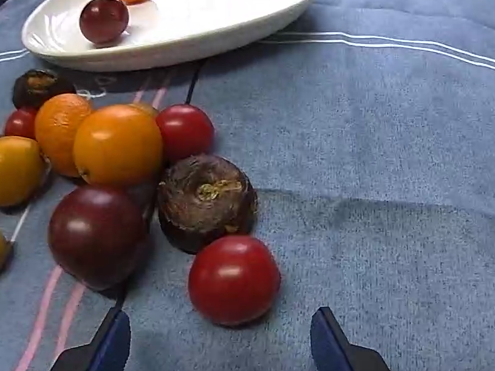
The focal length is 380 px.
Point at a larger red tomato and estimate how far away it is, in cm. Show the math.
Pixel: (234, 276)
Opposite edges: (192, 301), (274, 260)
Span in the image = √((274 − 192)² + (301 − 260)²) = 92 px
Physical span ≈ 3.1 cm
Depth = focal length × physical span ÷ span in the image = 380 × 3.1 ÷ 92 = 12.8 cm
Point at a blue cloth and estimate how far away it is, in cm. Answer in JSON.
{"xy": [460, 186], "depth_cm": 15.0}
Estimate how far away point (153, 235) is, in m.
0.162
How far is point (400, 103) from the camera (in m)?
0.188
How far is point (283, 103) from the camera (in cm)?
19.9
